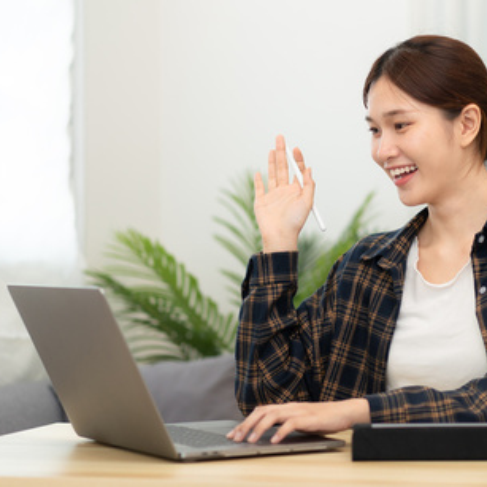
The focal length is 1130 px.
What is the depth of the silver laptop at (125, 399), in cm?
131.1
